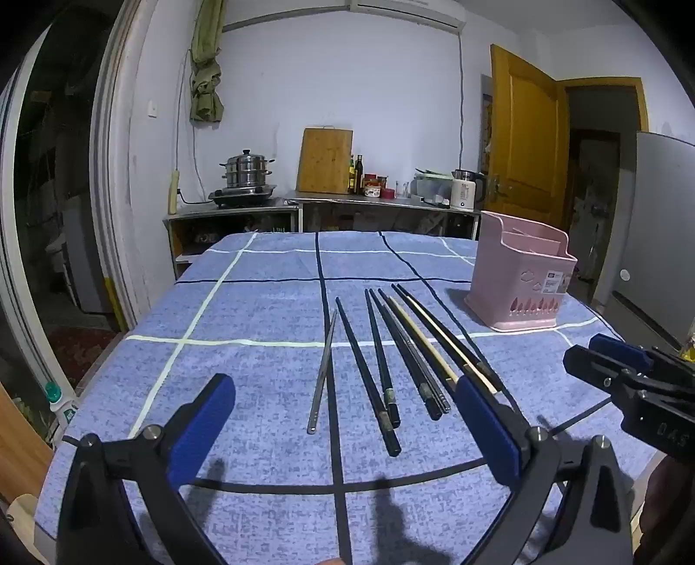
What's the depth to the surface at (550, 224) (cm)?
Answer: 153.0 cm
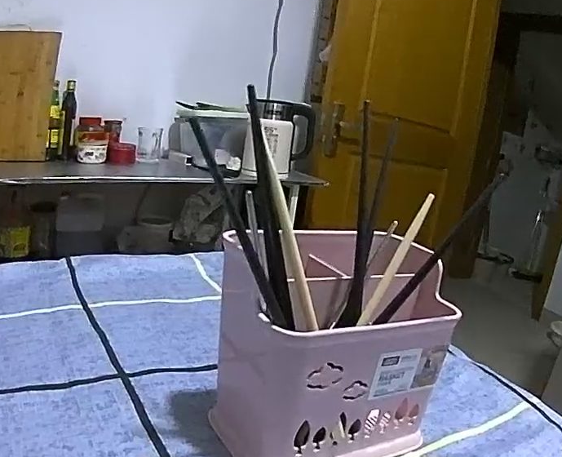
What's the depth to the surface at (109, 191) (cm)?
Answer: 163.6 cm
